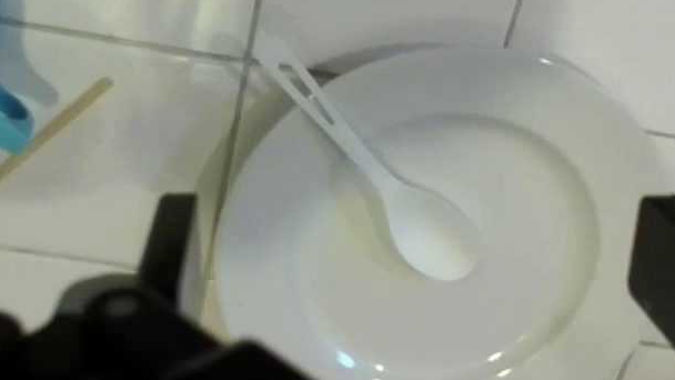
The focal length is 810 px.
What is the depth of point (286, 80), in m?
0.343
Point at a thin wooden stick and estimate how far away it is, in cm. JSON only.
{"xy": [100, 88], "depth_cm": 36.4}
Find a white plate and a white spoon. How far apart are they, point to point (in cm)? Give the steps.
White plate: pixel (494, 125), depth ≈ 36.4 cm
White spoon: pixel (430, 227), depth ≈ 38.5 cm
Gap in the image plane ≈ 5.4 cm
Depth gap = 38.5 − 36.4 = 2.1 cm
Straight-line distance = √(gap in the image plane² + depth gap²) = √(5.4² + 2.1²) = 5.8 cm
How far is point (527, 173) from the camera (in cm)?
37.6
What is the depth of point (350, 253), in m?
0.389
